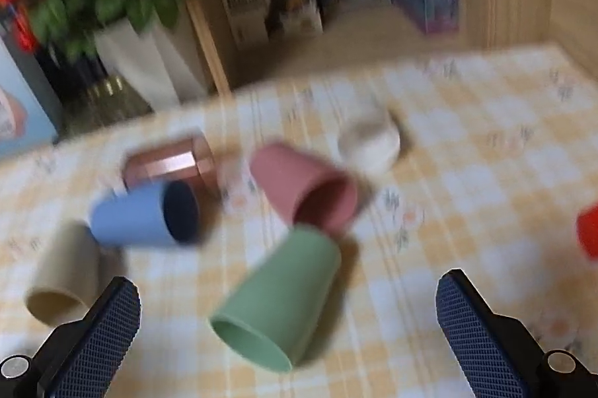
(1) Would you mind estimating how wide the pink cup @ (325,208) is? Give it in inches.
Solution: roughly 2.6 in
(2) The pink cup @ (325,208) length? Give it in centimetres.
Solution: roughly 11.5 cm
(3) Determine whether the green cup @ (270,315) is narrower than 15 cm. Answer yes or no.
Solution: yes
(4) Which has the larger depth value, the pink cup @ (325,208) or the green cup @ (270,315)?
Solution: the pink cup
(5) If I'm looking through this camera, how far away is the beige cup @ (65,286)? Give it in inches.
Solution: roughly 12.8 in
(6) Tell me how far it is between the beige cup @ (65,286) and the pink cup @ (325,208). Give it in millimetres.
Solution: roughly 259 mm
